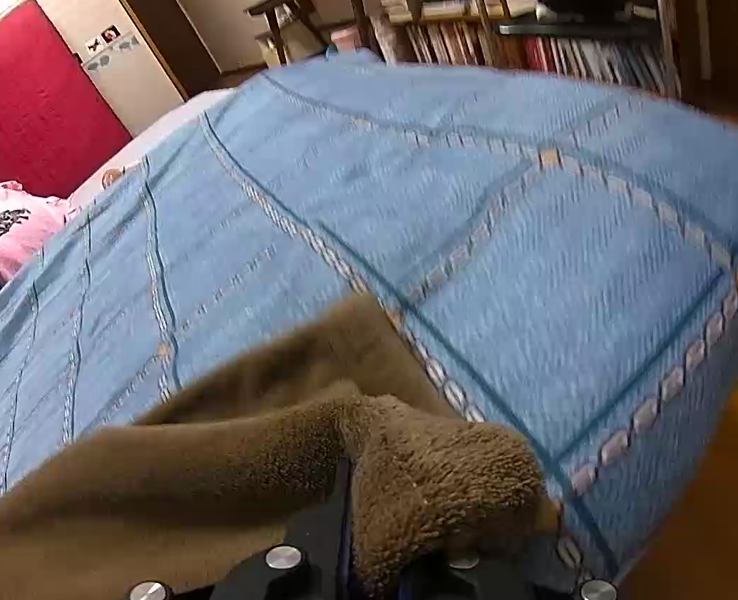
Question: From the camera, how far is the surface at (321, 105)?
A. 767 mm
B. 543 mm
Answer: B

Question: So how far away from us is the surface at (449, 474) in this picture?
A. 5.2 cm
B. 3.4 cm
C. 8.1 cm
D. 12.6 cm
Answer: C

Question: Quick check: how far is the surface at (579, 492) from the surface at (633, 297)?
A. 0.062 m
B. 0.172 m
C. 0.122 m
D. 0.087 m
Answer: D

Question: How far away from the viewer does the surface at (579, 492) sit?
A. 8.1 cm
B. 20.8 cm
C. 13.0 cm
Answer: C

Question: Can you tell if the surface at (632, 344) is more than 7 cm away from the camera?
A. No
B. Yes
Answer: B

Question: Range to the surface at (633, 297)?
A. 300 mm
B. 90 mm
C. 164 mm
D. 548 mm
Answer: C

